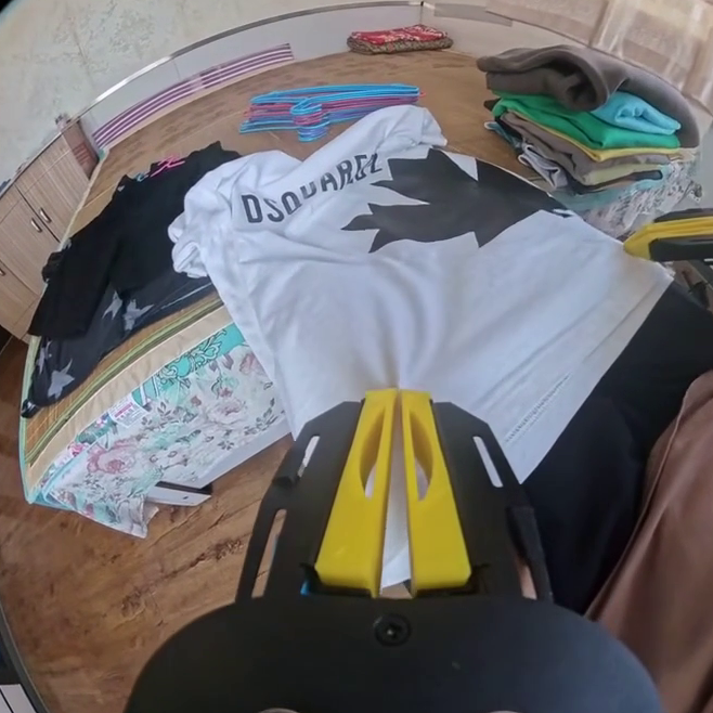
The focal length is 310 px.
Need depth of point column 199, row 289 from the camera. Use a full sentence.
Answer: From where the picture was taken, point column 199, row 289 is about 39.8 centimetres away.
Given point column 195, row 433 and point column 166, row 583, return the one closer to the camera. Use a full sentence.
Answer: Weighing point column 195, row 433 against point column 166, row 583 for camera distance, the nearer is point column 195, row 433.
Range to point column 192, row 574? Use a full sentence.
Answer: The camera sees point column 192, row 574 at a depth of 68.5 centimetres.
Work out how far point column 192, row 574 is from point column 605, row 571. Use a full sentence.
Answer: The real-world distance between point column 192, row 574 and point column 605, row 571 is approximately 99.3 centimetres.
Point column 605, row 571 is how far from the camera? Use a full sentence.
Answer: Looking through the camera, point column 605, row 571 is about 10.0 centimetres away.
